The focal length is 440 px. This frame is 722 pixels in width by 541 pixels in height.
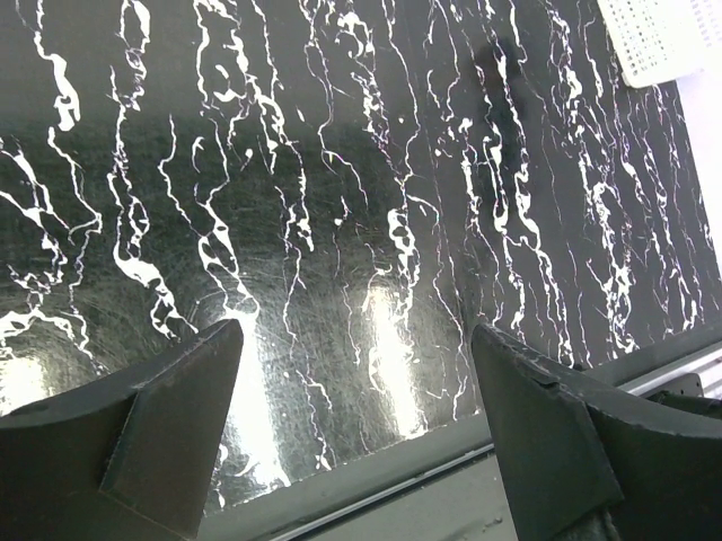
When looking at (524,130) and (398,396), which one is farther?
(524,130)

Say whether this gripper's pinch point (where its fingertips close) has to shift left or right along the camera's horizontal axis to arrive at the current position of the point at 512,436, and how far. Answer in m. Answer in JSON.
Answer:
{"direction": "right", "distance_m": 0.040}

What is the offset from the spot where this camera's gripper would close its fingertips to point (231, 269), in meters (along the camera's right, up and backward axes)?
(-0.096, 0.023, -0.180)

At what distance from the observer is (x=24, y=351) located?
265mm

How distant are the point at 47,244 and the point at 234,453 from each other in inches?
7.38

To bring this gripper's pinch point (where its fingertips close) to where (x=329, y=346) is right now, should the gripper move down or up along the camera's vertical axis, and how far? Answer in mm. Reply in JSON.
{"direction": "down", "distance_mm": 39}

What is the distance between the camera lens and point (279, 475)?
1.073 feet

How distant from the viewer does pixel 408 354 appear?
39.2 centimetres

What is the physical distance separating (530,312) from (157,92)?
401mm

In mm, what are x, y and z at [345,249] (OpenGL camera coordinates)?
(-14, 21, -376)

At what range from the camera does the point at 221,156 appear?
13.22 inches

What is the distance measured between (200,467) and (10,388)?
226 millimetres

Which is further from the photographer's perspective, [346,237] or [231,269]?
[346,237]

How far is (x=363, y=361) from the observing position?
37.0 cm

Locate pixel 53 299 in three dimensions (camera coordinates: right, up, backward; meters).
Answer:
(-0.196, -0.016, -0.275)

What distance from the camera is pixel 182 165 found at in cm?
32.2

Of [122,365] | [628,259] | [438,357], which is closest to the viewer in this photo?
[122,365]

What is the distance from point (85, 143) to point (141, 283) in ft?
0.332

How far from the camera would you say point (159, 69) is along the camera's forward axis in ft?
1.057

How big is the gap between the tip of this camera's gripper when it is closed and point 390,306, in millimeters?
242

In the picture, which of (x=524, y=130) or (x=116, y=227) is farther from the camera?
(x=524, y=130)

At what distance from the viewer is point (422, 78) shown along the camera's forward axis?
1.438ft

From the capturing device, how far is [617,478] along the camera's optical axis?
0.065 m

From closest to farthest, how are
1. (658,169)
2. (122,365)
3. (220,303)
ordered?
(122,365), (220,303), (658,169)

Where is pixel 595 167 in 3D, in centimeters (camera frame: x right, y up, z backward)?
(29.5, 13.6, -55.3)

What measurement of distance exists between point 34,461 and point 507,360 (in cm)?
9.9

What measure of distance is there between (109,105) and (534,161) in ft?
1.382
